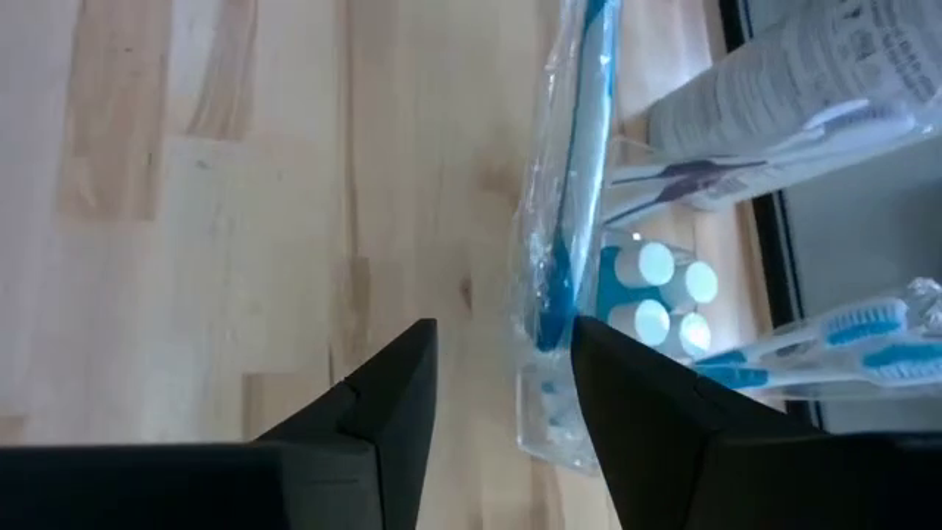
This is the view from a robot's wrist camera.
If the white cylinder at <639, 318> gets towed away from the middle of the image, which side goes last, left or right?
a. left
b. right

a.

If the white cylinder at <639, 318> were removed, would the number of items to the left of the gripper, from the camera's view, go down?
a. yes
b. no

b.

